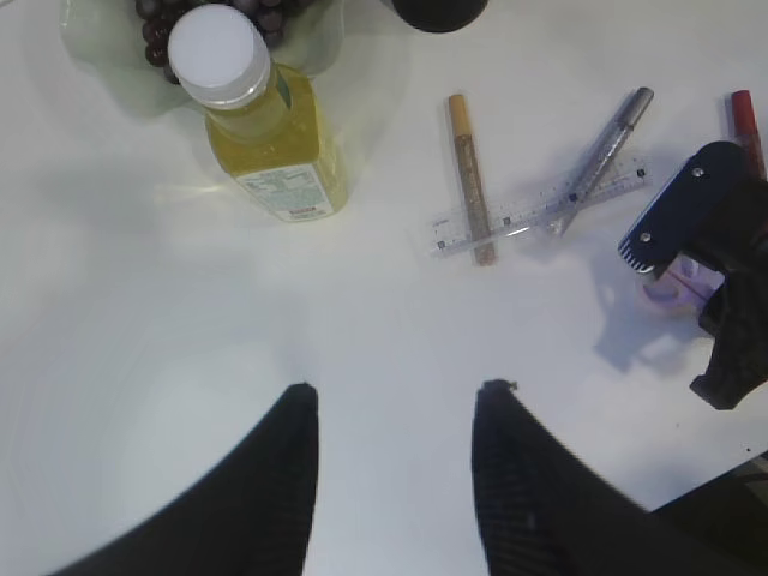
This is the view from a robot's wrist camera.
I need the approach-axis distance from the fingertips to the bottle at pixel 268,131.
196 mm from the fingertips.
How far must I translate sideways so my jaws align with the bottle at pixel 268,131?
It's 61 mm to the left.
If I want the jaws centered on the bottle at pixel 268,131 vertically in the wrist view, how far up or down do I go?
Move 31 mm up.
